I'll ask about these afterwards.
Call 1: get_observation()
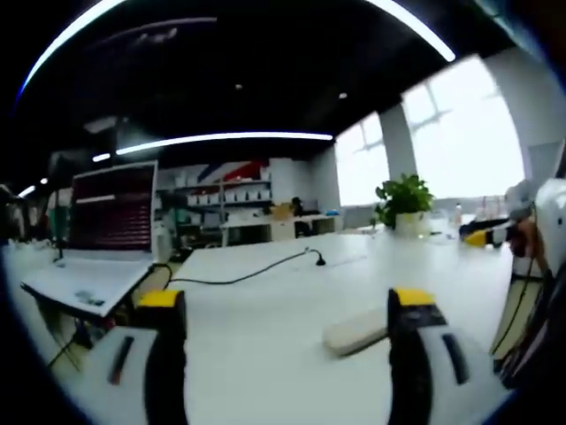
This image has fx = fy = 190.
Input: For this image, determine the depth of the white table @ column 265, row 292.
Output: 0.44m
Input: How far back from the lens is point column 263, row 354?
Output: 0.21m
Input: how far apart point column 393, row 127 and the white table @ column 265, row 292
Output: 3.23m
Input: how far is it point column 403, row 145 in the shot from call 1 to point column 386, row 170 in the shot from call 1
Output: 0.64m
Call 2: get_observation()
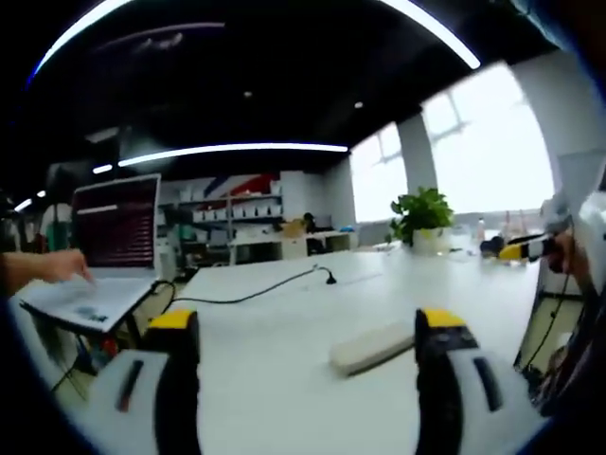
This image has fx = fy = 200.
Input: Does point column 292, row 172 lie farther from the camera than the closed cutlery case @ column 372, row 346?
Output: yes
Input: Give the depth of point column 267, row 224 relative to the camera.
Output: 5.06m
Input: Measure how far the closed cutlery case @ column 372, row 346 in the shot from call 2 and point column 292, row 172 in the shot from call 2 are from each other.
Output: 5.54m
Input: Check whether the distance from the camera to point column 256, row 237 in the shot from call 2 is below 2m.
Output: no
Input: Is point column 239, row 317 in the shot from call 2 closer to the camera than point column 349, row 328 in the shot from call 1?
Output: no
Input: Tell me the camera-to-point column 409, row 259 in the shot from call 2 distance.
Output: 0.83m
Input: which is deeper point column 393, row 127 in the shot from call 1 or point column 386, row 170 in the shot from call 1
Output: point column 386, row 170 in the shot from call 1
